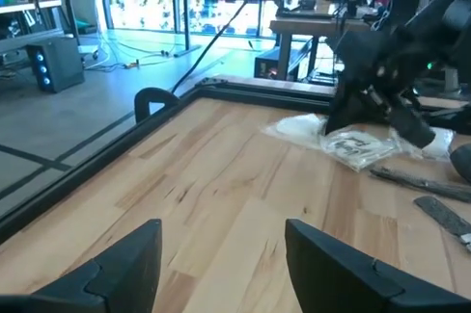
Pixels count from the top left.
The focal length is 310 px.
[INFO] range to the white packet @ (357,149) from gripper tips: 43.7 centimetres.
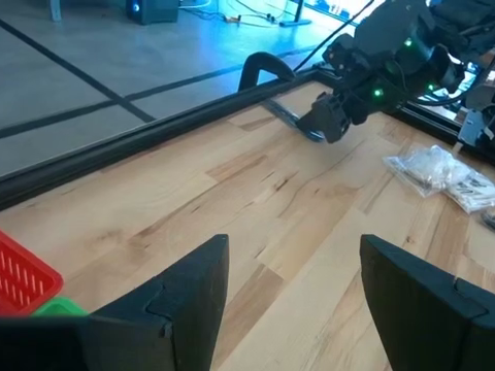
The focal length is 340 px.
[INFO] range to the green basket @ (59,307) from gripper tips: 15.1 centimetres.
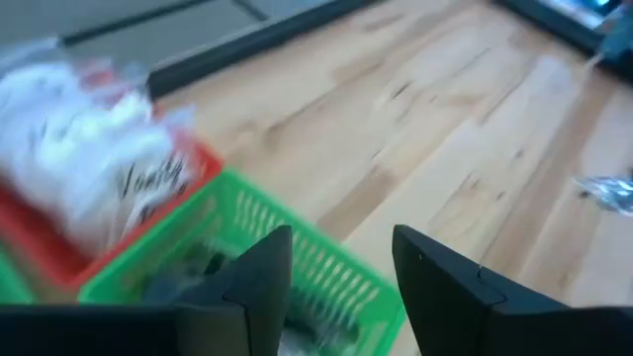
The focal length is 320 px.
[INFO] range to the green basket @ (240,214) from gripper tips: 14.7 centimetres.
